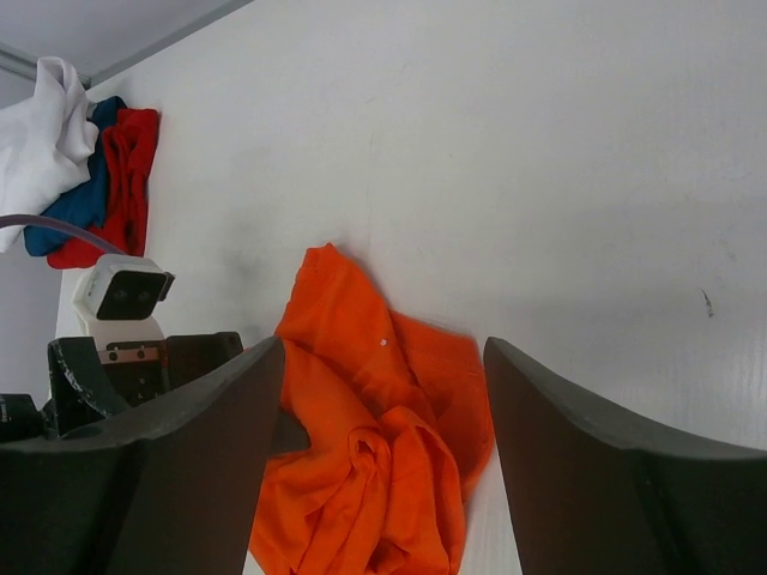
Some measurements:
(1) Is the orange cloth at 385,389 still farther away than 10 centimeters along the line the tool tip is pointing?
Solution: no
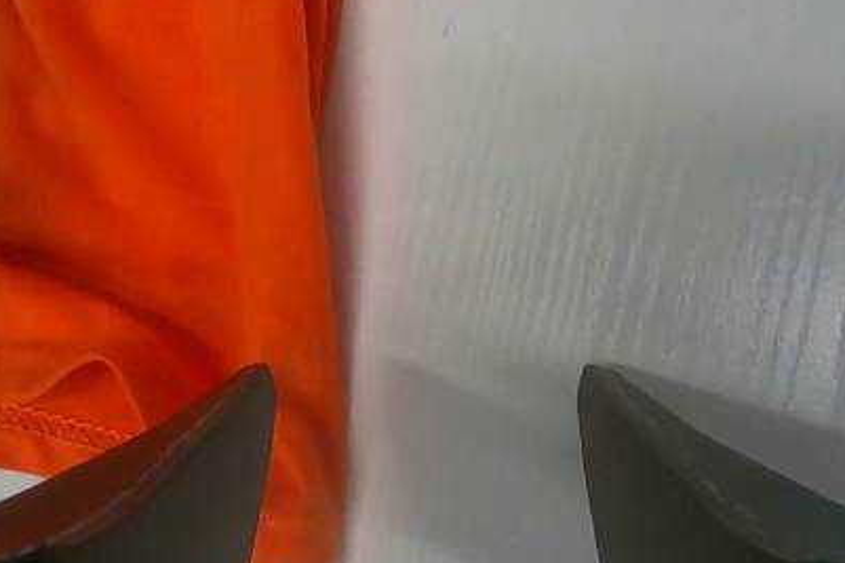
(2) Is the orange cloth at 138,241 still farther away than 10 centimeters along the line the tool tip is pointing?
Solution: no
